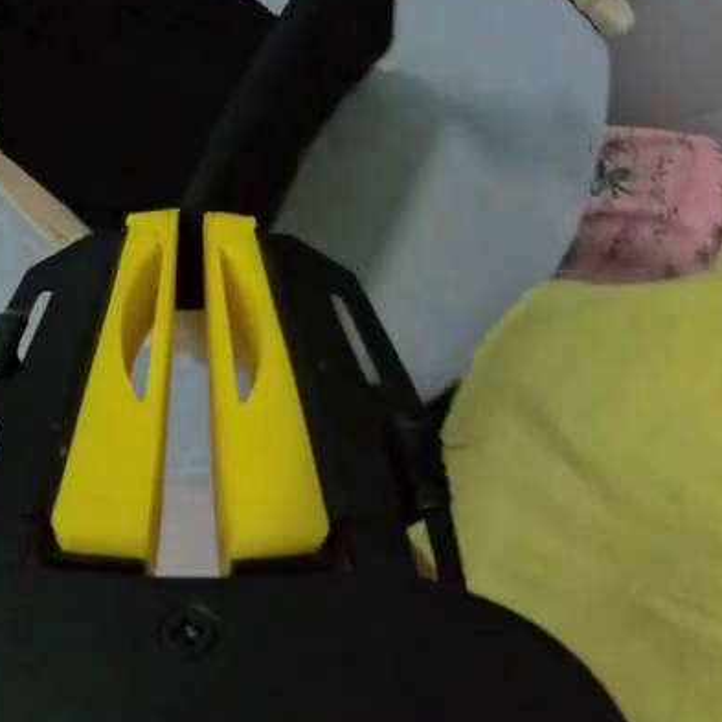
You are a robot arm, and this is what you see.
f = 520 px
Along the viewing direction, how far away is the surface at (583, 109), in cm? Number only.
69.7
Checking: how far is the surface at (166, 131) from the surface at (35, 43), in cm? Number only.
13.7
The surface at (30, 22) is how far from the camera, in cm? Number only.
29.4
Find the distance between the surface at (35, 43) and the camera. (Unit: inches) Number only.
11.9
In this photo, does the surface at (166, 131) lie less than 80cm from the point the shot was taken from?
Yes.
